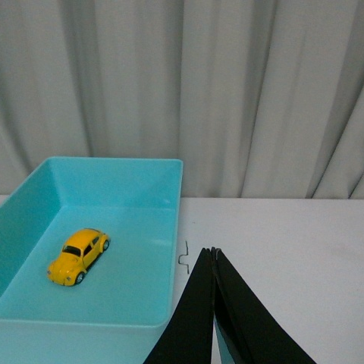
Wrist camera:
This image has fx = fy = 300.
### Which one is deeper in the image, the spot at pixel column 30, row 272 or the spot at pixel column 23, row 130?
The spot at pixel column 23, row 130

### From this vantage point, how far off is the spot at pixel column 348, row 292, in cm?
41.8 centimetres

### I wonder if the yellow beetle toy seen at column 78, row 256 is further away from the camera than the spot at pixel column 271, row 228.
No

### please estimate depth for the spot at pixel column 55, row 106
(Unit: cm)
50.8 centimetres

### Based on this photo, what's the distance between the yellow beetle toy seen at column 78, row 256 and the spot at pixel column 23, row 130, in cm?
28.2 centimetres

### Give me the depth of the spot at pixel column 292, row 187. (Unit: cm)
59.9 centimetres

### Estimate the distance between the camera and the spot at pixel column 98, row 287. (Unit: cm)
40.9 centimetres

